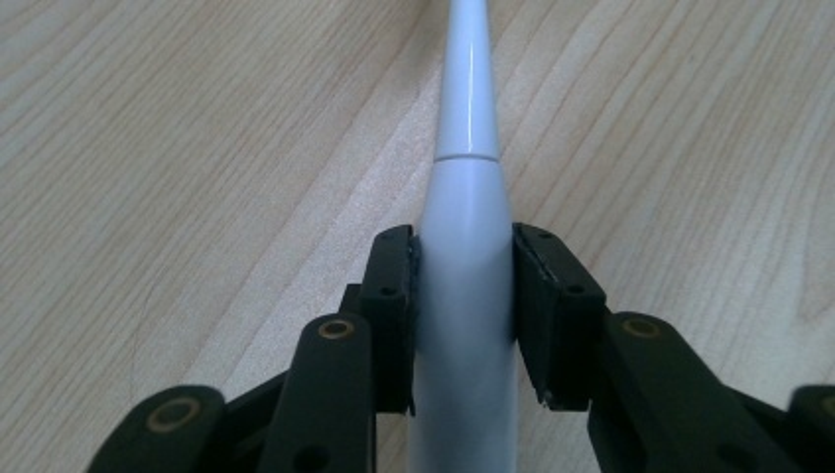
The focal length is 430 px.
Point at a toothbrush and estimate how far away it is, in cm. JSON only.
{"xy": [461, 424], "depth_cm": 8.4}
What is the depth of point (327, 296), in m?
0.114
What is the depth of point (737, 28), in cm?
12.0
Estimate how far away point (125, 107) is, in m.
0.118
